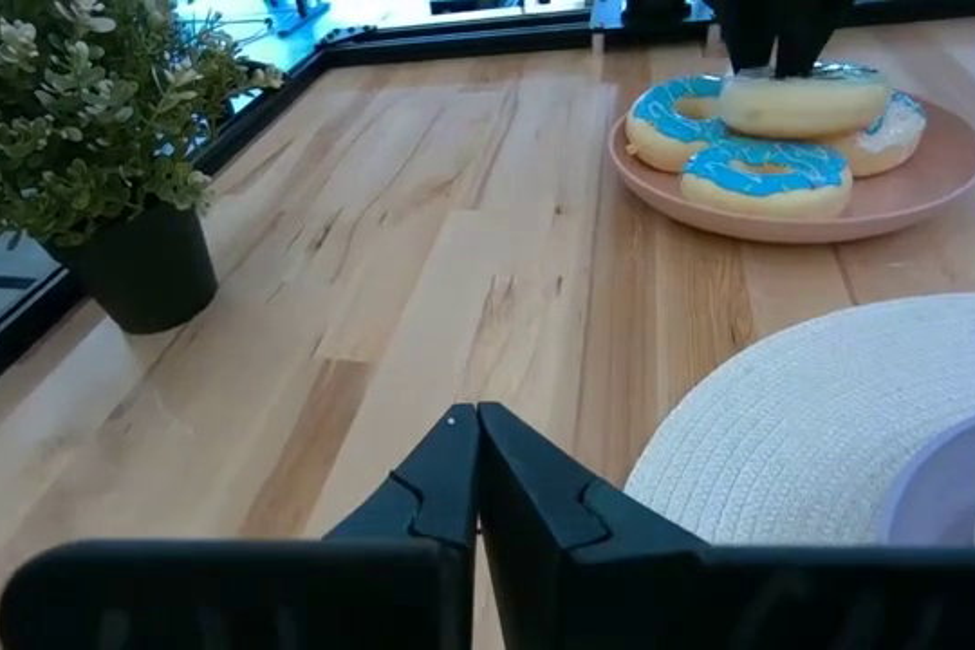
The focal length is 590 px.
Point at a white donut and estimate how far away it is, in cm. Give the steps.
Location: (826, 105)
Endpoints: (805, 78), (805, 138)
Span in pixels = 138 − 78 = 60 px
Real span ≈ 3.0 cm
Depth = focal length × real span / span in pixels = 590 × 3.0 / 60 = 29.5 cm
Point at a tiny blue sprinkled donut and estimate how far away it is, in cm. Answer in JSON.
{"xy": [750, 177], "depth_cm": 30.0}
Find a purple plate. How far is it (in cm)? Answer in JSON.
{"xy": [947, 486], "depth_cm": 18.0}
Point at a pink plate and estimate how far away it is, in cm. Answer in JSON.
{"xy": [947, 172], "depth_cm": 31.6}
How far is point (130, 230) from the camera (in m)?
0.290
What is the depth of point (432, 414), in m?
0.261
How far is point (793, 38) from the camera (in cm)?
31.7
